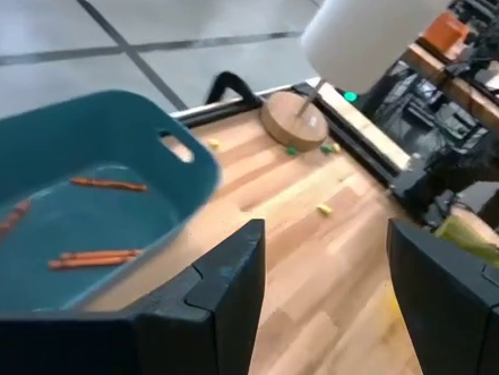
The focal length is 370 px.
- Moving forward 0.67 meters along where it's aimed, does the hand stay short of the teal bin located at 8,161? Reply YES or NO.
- NO
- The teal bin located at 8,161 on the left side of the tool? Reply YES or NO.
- YES
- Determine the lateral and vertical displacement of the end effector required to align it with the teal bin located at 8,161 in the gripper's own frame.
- left by 0.316 meters / down by 0.063 meters
